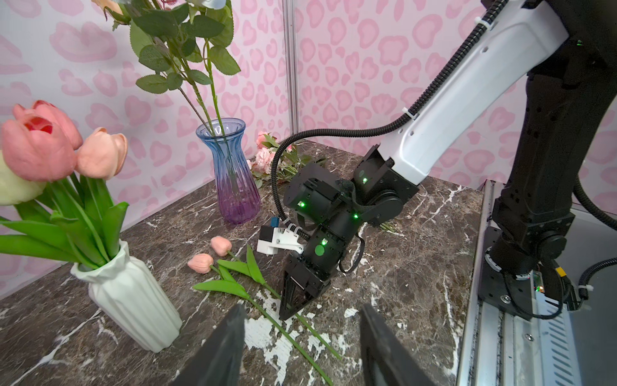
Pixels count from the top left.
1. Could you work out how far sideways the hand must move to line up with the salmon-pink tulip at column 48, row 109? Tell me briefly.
Roughly 221 millimeters to the left.
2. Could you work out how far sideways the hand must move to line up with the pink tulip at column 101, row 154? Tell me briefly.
Roughly 173 millimeters to the left.
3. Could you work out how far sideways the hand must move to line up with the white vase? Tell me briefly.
Roughly 210 millimeters to the left.
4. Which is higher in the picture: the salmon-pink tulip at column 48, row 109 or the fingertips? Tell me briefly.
The salmon-pink tulip at column 48, row 109 is higher in the picture.
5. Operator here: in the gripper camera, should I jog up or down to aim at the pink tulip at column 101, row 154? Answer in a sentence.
Head up to aim at the pink tulip at column 101, row 154.
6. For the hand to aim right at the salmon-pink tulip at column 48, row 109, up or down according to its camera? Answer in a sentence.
Shift up.
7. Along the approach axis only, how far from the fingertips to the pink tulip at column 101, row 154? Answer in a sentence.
I'd say 118 millimeters.
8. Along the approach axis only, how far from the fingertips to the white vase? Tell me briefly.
The white vase: 118 millimeters.
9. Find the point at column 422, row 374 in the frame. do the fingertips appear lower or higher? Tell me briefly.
The fingertips are higher in the frame.
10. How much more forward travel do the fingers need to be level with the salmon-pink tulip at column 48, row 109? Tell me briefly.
Close to 137 millimeters.
